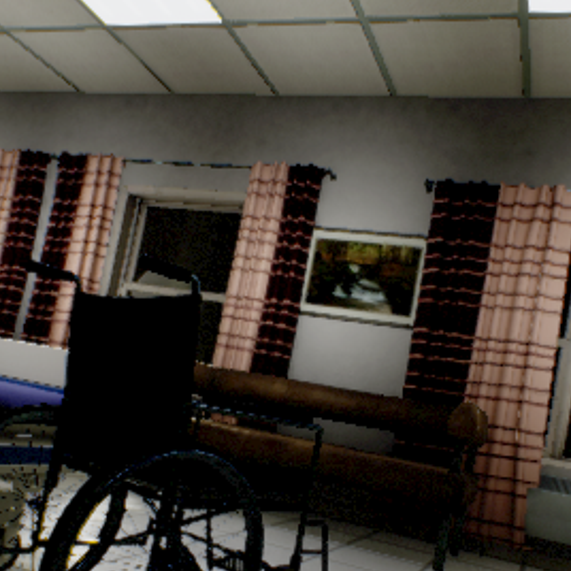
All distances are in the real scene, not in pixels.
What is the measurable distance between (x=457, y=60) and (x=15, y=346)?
3.54m

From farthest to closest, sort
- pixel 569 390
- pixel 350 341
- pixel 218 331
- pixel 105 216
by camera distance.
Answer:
1. pixel 105 216
2. pixel 218 331
3. pixel 350 341
4. pixel 569 390

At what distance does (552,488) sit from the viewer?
14.2 ft

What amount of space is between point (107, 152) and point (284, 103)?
68.3 inches

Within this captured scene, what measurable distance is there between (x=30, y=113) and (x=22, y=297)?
1866mm

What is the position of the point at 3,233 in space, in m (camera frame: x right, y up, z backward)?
(-2.60, 0.43, -6.49)

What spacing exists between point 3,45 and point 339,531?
4.85m

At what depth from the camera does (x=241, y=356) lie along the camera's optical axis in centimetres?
532

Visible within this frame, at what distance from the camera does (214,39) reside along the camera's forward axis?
17.4 ft

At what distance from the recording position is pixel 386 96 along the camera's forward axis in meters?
5.61

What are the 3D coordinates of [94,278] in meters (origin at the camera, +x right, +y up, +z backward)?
(-1.65, 0.02, -6.03)

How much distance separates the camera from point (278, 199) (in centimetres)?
551

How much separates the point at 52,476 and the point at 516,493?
3.36 meters

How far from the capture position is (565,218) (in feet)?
15.6

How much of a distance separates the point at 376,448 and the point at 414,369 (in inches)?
26.2

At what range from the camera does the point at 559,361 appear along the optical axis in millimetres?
4731

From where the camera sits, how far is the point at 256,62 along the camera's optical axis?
5.52 m

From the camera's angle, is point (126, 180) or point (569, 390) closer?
point (569, 390)

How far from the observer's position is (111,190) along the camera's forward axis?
6.20 m

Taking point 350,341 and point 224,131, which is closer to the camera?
point 350,341

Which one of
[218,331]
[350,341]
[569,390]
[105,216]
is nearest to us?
[569,390]

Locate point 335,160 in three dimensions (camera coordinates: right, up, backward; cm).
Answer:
(41, 95, -563)
